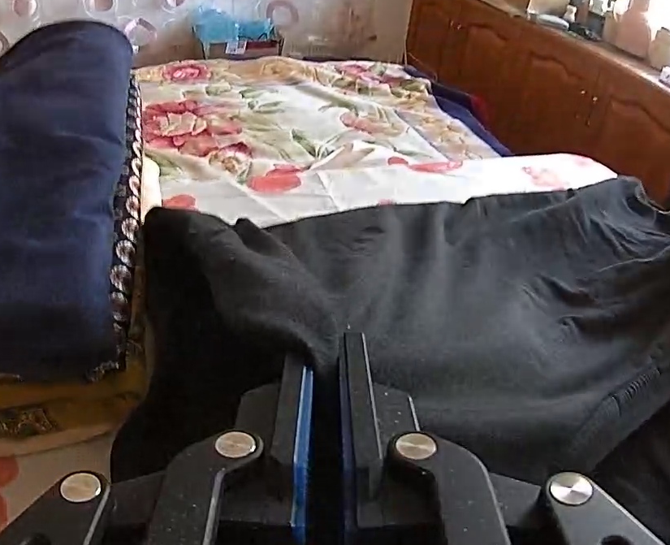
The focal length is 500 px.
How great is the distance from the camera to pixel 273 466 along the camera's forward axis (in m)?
0.07

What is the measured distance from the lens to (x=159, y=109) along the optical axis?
3.376ft

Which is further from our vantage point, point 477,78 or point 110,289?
point 477,78

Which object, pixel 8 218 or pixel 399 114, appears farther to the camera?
pixel 399 114

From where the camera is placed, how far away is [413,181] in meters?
0.43

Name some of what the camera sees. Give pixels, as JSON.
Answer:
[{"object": "T-shirt", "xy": [503, 305]}]

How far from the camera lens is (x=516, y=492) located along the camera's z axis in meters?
0.07

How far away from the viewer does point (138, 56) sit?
1.75 meters

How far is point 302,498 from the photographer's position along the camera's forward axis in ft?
0.23

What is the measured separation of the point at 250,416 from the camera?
8.9cm

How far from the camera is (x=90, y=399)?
0.19m

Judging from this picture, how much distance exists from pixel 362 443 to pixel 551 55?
67.62 inches

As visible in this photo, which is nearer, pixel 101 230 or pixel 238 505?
pixel 238 505

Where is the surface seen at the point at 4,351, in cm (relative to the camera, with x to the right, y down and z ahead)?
(-12.5, 3.3, 16.0)

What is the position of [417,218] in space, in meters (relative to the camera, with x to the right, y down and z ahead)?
(0.046, -0.030, 0.278)

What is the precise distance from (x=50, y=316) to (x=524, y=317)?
0.644 feet

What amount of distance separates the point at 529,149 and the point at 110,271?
5.572 feet

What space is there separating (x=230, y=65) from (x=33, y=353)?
128.0 centimetres
